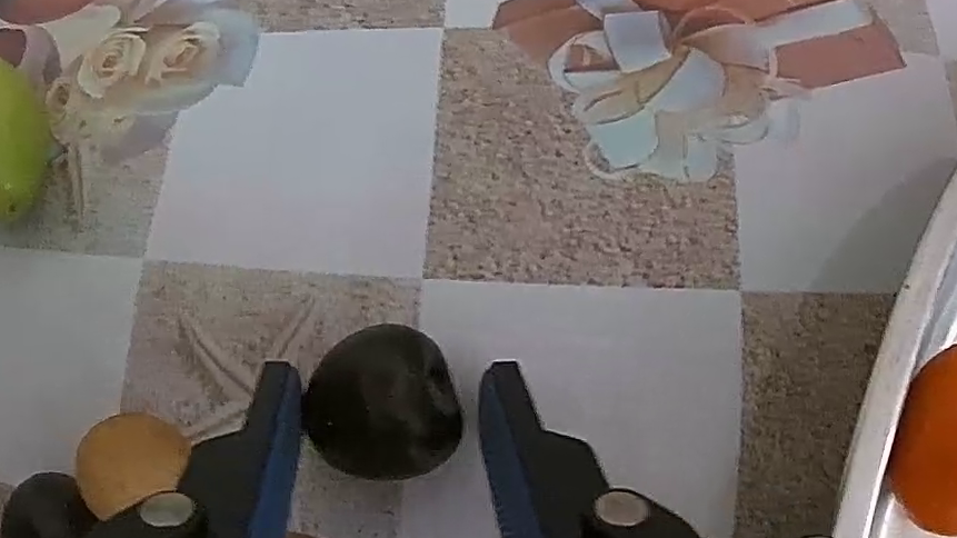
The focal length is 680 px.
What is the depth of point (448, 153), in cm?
14.7
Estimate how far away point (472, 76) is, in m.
0.152
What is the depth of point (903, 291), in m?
0.088
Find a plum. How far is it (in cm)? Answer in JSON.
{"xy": [381, 418], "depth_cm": 11.2}
